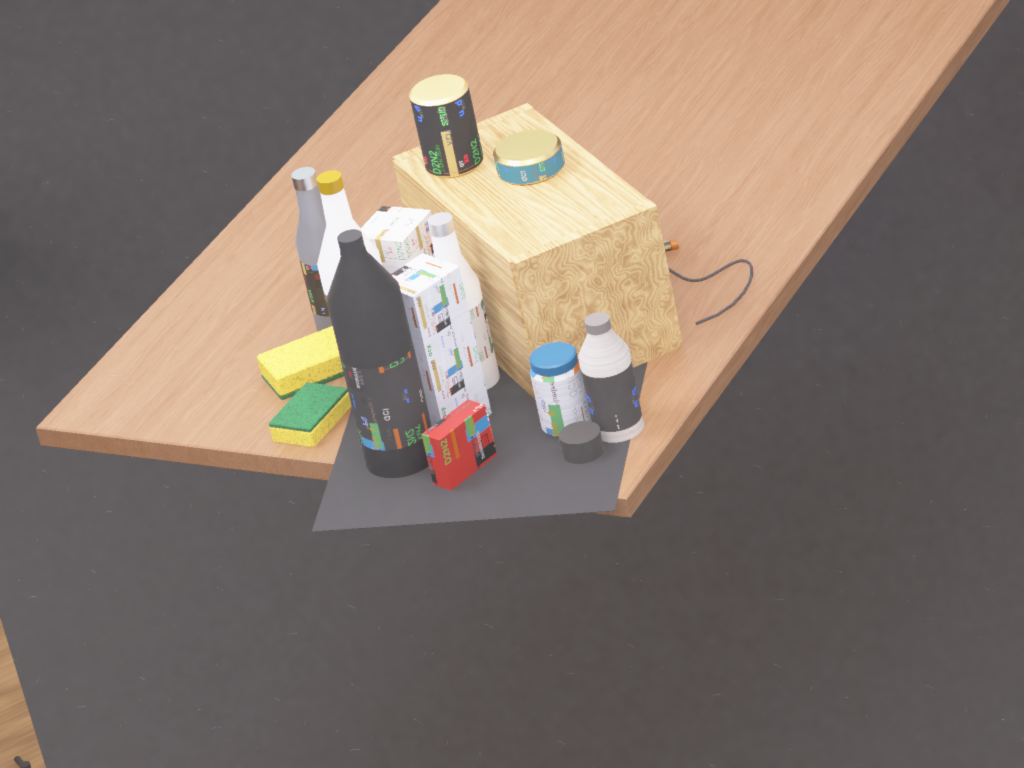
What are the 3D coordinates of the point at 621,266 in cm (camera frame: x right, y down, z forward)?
(13.2, -14.1, 490.7)

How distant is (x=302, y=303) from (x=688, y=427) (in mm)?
638

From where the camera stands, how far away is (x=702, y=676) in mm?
5837

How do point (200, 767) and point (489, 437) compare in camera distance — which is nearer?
point (489, 437)

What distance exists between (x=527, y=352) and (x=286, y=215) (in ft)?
2.19

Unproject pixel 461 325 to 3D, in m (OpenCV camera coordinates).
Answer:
(-0.060, -0.070, 4.866)

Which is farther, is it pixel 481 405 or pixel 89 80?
pixel 89 80

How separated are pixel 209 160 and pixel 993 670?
2274 mm

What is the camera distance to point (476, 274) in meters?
4.98

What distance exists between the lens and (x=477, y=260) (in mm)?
4953

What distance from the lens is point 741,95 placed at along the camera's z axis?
18.102ft

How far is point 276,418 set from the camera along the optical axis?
4975mm

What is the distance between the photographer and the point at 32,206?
24.388 ft

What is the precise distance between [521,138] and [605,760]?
108.2 cm

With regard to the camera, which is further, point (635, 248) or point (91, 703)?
point (91, 703)

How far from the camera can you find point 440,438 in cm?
478.1

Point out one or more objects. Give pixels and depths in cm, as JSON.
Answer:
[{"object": "cylinder", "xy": [581, 442], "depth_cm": 480.2}, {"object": "box", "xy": [442, 335], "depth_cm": 484.7}]

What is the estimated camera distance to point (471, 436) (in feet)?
15.82
